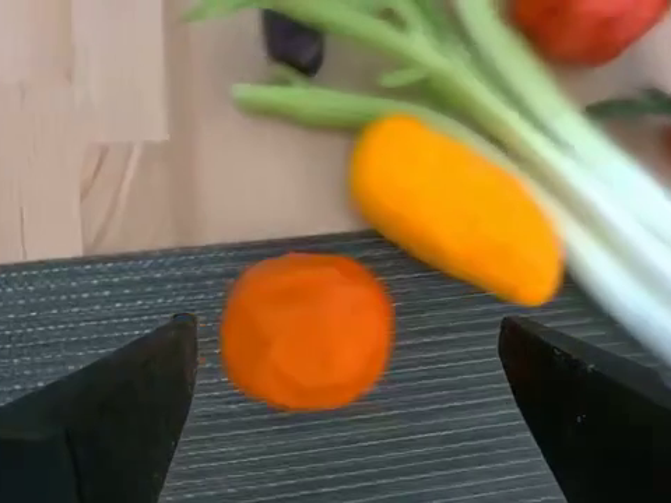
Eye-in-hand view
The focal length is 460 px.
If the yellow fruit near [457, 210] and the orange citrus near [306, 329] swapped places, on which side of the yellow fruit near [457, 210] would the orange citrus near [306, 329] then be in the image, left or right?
right
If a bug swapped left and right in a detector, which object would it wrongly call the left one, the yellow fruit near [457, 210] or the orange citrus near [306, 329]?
the yellow fruit
